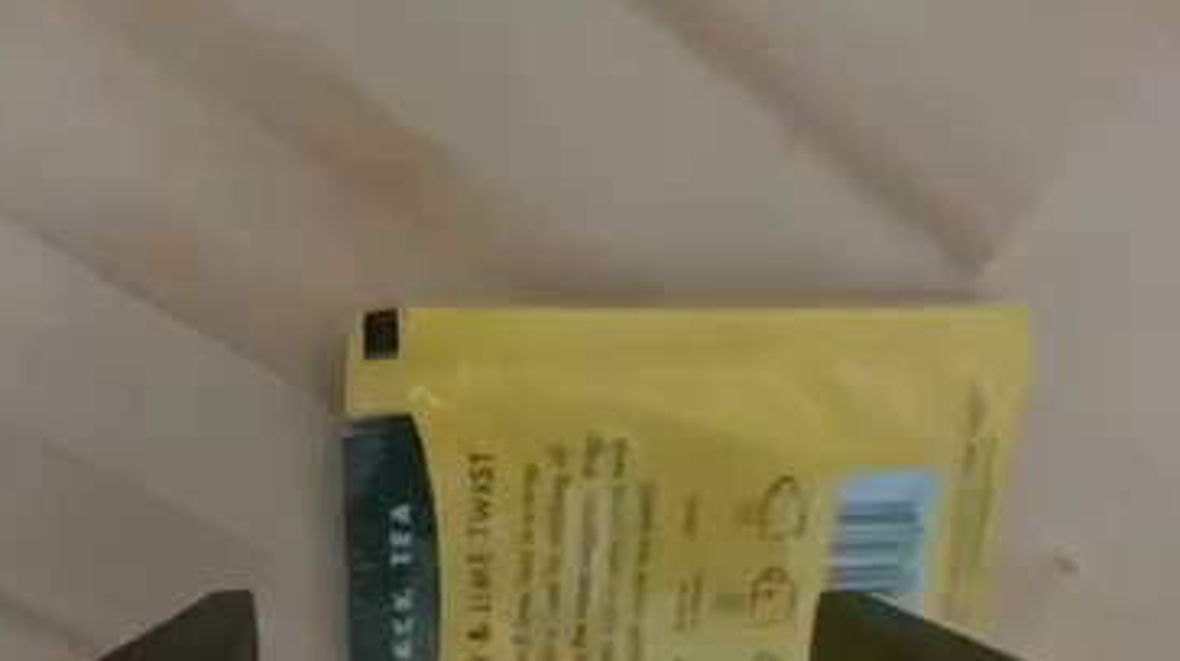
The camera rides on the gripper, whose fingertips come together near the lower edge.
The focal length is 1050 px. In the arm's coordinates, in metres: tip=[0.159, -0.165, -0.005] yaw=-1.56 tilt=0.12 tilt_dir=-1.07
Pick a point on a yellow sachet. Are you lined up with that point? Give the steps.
Yellow sachet: pixel (640, 471)
Where the gripper would land: (531, 592)
Offset right in the picture ≈ 0.011 m
Offset up in the picture ≈ 0.014 m
Picture right, in the arm's axes = (cos(yaw), sin(yaw)) = (cos(-1.56), sin(-1.56)) = (0.011, -1.000)
Picture up, in the arm's axes = (-sin(yaw), cos(yaw)) = (1.000, 0.011)
Move = offset right * picture right + offset up * picture up = 0.011 * (0.011, -1.000) + 0.014 * (1.000, 0.011) = (0.014, -0.011) m
Target = tip + move = (0.159, -0.165) + (0.014, -0.011) = (0.173, -0.176) m
Length of the move = sqrt(0.014^2 + (-0.011)^2) = 0.018 m
Lined up (within 0.02 m)? 0.018 < 0.02, so yes
